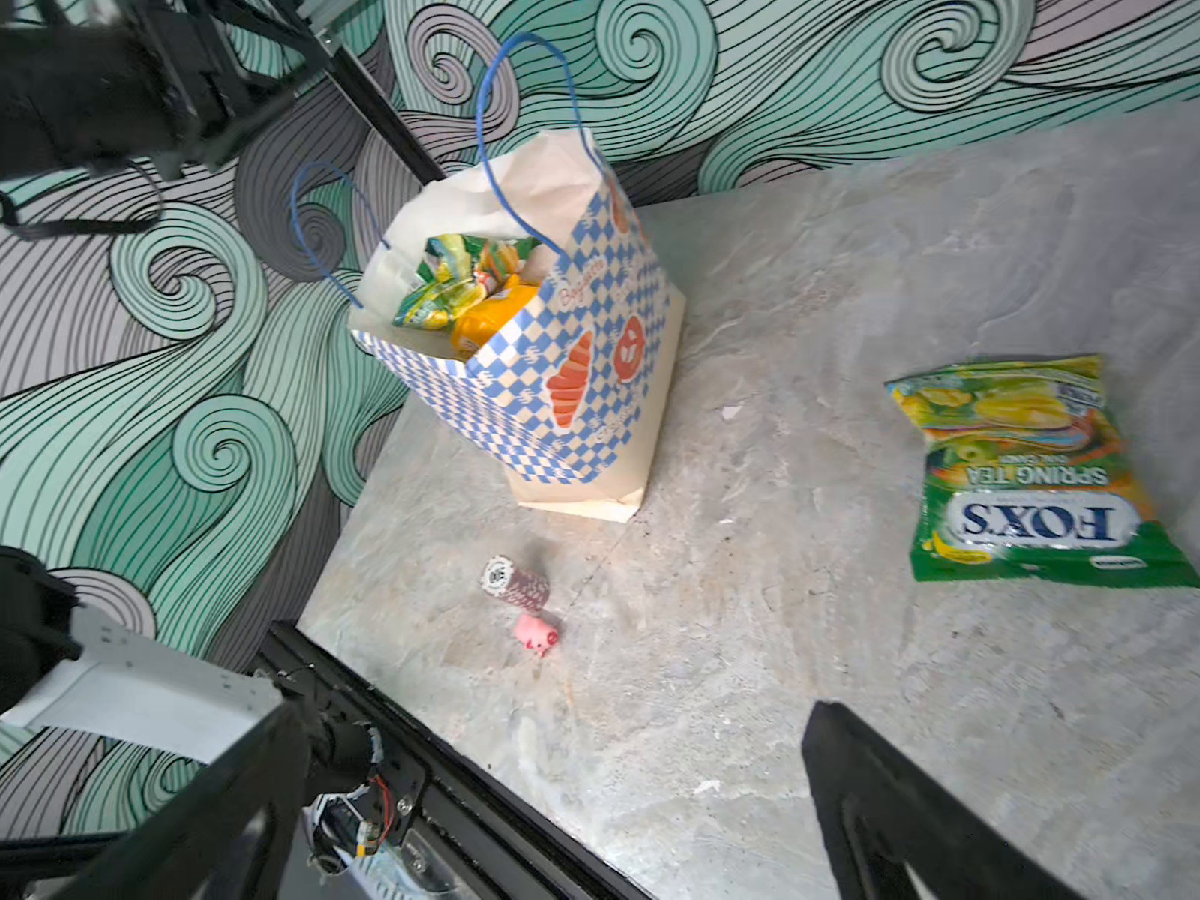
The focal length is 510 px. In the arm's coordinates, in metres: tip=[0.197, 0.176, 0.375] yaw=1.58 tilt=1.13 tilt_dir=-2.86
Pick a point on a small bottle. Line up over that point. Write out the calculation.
Small bottle: pixel (515, 583)
Spot straight below the gripper: (814, 783)
Offset right in the image ≈ -0.227 m
Offset up in the image ≈ 0.163 m
Image right, in the arm's axes = (cos(yaw), sin(yaw)) = (cos(1.58), sin(1.58)) = (-0.009, 1.000)
Image up, in the arm's axes = (-sin(yaw), cos(yaw)) = (-1.000, -0.009)
Move = offset right × image right + offset up × image up = -0.227 × (-0.009, 1.000) + 0.163 × (-1.000, -0.009) = (-0.161, -0.228) m
Target = tip + move = (0.197, 0.176) + (-0.161, -0.228) = (0.036, -0.052) m
Length of the move = √((-0.161)² + (-0.228)²) = 0.279 m
Lined up to begin with (within 0.02 m)? 0.279 ≥ 0.02, so no
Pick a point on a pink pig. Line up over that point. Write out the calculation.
Pink pig: pixel (538, 632)
Spot straight below the gripper: (814, 783)
Offset right in the image ≈ -0.218 m
Offset up in the image ≈ 0.124 m
Image right, in the arm's axes = (cos(yaw), sin(yaw)) = (cos(1.58), sin(1.58)) = (-0.009, 1.000)
Image up, in the arm's axes = (-sin(yaw), cos(yaw)) = (-1.000, -0.009)
Move = offset right × image right + offset up × image up = -0.218 × (-0.009, 1.000) + 0.124 × (-1.000, -0.009) = (-0.122, -0.219) m
Target = tip + move = (0.197, 0.176) + (-0.122, -0.219) = (0.075, -0.043) m
Length of the move = √((-0.122)² + (-0.219)²) = 0.251 m
Lined up to begin with (within 0.02 m)? 0.251 ≥ 0.02, so no
